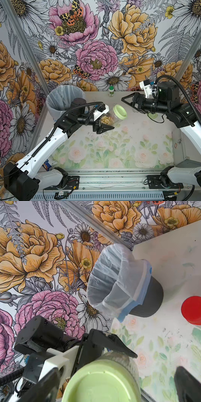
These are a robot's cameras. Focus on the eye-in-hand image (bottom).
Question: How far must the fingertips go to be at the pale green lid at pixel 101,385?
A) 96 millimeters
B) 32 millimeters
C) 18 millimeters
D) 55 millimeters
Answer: D

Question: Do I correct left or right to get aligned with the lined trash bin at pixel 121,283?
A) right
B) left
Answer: A

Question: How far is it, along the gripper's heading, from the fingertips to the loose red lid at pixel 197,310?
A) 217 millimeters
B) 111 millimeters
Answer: A

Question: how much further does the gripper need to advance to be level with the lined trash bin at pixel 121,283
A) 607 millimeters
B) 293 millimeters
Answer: B

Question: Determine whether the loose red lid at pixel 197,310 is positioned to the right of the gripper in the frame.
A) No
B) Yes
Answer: B

